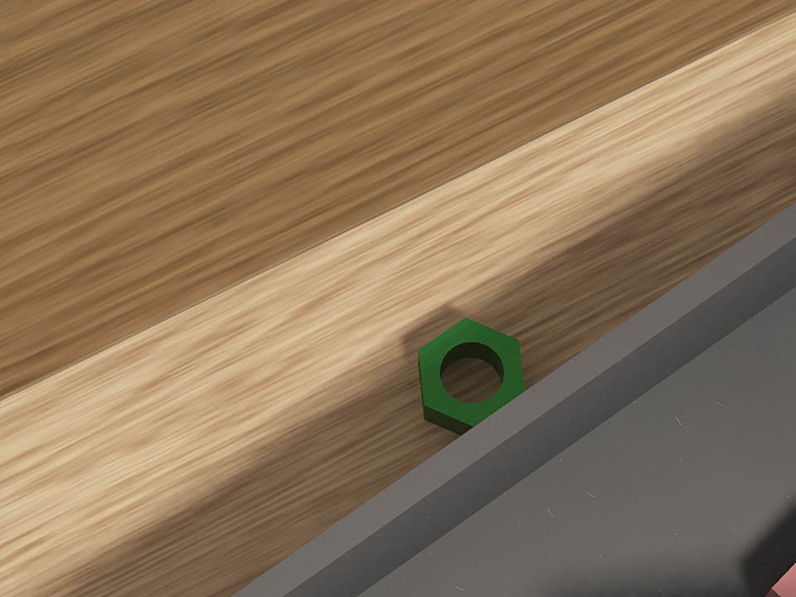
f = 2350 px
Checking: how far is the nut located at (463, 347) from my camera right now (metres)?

~0.752 m.

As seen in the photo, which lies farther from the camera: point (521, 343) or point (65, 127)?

Point (65, 127).

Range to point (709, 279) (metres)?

~0.693 m.

